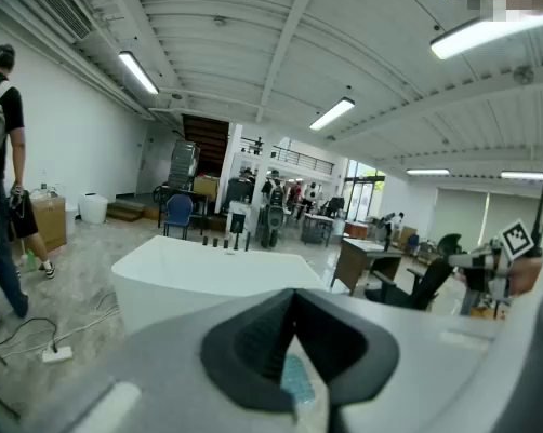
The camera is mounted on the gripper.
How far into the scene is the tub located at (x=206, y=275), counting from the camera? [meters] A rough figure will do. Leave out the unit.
1.1
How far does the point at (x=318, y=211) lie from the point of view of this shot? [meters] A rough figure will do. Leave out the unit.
4.9
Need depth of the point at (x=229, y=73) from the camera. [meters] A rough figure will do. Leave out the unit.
2.1
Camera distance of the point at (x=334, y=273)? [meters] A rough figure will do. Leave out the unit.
2.2
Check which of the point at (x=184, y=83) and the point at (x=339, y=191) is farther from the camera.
point at (x=339, y=191)
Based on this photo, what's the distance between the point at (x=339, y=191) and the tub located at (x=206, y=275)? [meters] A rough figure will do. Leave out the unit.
5.4
